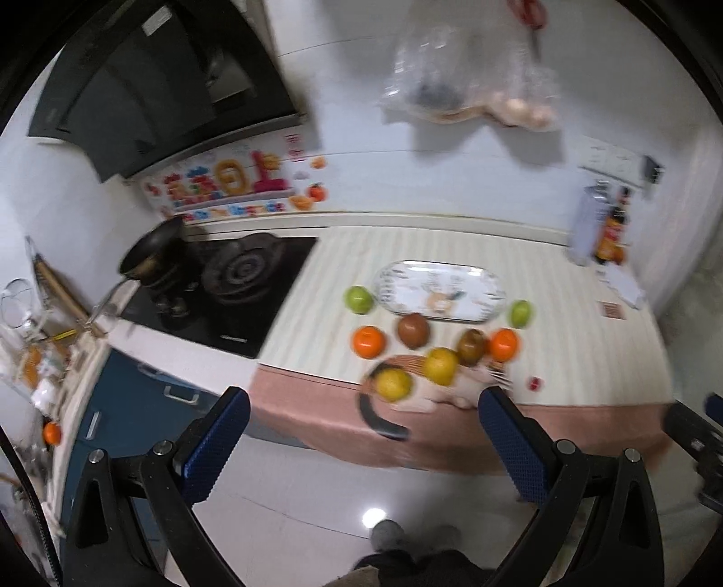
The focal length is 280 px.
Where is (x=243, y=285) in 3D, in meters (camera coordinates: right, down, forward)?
(-0.307, -0.057, 0.660)

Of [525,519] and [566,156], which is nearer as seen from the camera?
[566,156]

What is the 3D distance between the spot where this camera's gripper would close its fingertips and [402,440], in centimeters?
34.1

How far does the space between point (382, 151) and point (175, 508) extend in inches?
28.31

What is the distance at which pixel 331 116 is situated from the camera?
0.551 m

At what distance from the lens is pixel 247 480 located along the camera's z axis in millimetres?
1065

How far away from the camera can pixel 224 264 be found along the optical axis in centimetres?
73.6

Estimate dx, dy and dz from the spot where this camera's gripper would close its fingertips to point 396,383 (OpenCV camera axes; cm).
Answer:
(5.2, 8.6, 29.9)

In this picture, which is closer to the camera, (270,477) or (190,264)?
(190,264)

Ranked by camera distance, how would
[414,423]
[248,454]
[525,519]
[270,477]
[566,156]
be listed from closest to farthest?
1. [414,423]
2. [566,156]
3. [525,519]
4. [270,477]
5. [248,454]

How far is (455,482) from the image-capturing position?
962 millimetres

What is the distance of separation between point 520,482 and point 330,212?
2.685ft

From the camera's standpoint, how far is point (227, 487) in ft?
3.397

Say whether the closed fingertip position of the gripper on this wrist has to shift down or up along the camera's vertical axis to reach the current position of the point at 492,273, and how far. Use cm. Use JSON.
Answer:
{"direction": "up", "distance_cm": 11.0}

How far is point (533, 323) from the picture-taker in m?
0.508

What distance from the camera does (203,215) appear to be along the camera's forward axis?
0.901m

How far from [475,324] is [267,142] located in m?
0.704

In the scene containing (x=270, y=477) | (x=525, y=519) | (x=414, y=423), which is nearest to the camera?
(x=414, y=423)

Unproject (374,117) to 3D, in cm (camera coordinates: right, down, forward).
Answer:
(2.5, -44.4, 53.6)

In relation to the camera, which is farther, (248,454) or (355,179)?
(248,454)

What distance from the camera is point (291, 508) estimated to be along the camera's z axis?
96.9cm

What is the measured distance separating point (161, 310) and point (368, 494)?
1057mm

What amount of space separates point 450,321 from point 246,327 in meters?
0.457

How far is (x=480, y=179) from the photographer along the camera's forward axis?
0.599 metres

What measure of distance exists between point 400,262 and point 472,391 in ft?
1.099

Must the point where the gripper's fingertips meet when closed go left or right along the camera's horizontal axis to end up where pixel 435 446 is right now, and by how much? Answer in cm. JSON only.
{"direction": "right", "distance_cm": 11.7}

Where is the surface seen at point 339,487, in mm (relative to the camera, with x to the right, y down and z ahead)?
(-106, 785, 1021)
